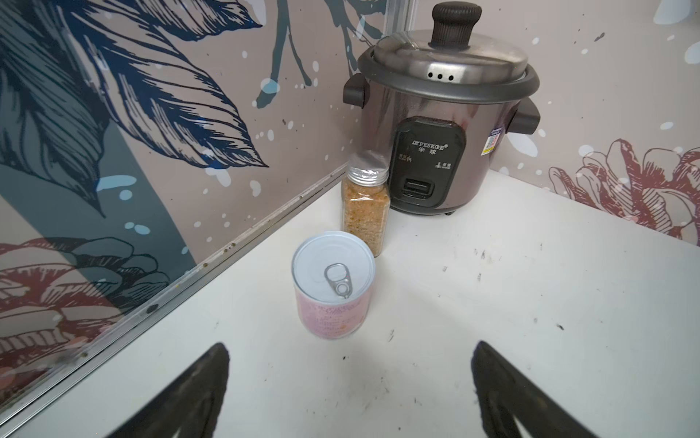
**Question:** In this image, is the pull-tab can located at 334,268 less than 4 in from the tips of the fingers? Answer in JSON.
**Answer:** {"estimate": false}

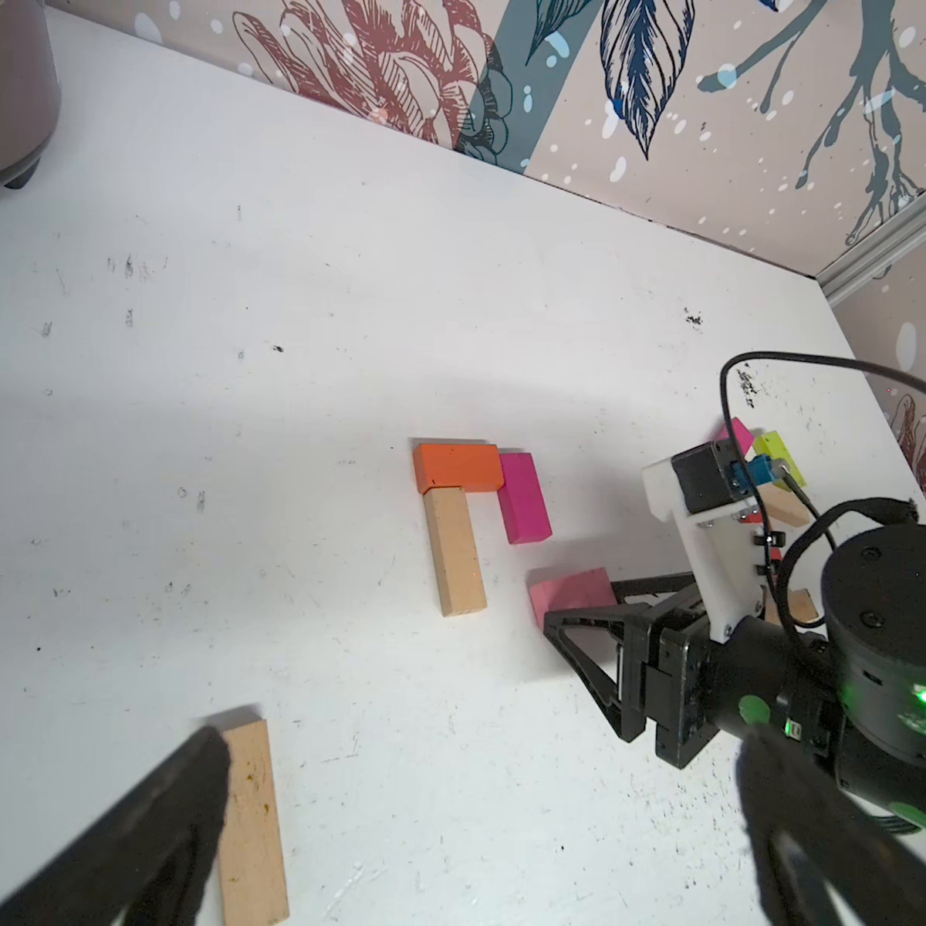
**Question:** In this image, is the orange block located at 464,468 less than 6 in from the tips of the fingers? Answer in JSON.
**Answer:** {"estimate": false}

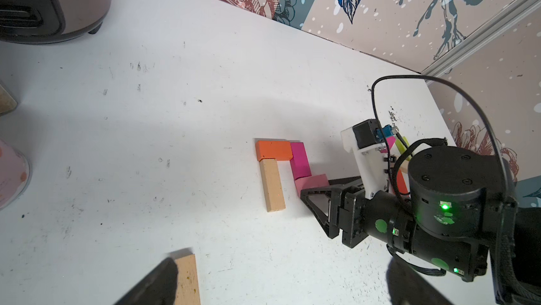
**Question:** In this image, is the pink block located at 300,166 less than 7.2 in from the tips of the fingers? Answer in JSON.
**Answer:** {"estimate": false}

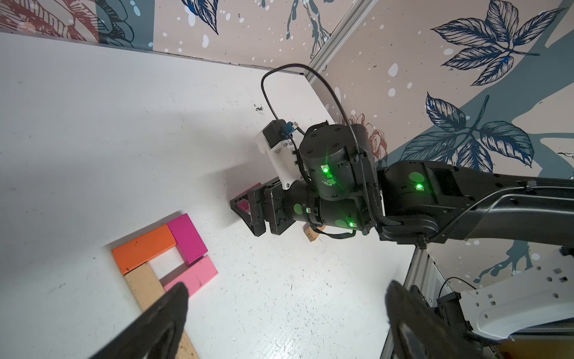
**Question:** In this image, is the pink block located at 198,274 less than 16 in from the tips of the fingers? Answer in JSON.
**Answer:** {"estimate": true}

